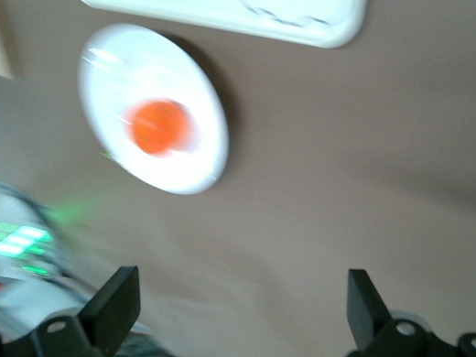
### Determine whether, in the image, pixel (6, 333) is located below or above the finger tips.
below

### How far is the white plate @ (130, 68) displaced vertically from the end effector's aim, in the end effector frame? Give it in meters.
0.129 m up

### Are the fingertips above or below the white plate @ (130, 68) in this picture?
below

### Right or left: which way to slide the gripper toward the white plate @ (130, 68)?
left

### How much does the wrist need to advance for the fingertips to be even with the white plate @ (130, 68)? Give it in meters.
0.318 m

